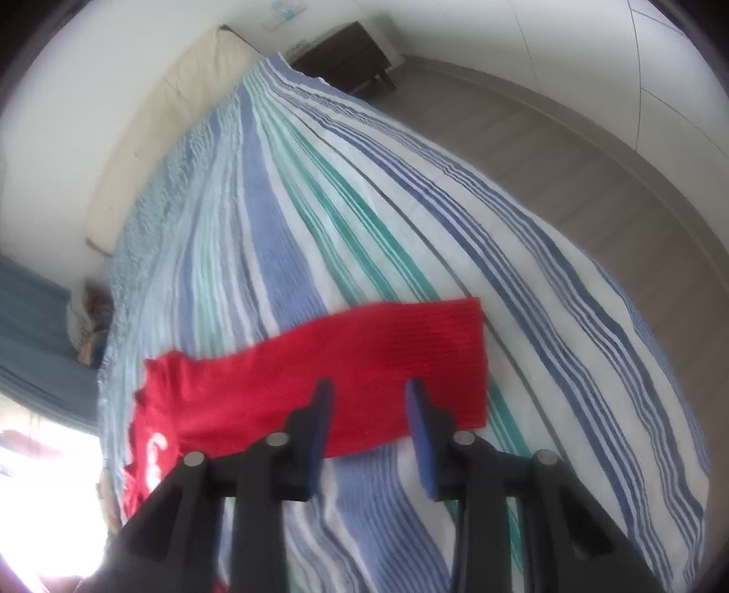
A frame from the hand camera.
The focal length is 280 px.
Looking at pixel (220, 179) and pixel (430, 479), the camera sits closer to pixel (430, 479).
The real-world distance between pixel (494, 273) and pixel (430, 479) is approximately 0.09 m.
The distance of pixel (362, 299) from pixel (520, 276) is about 0.09 m.
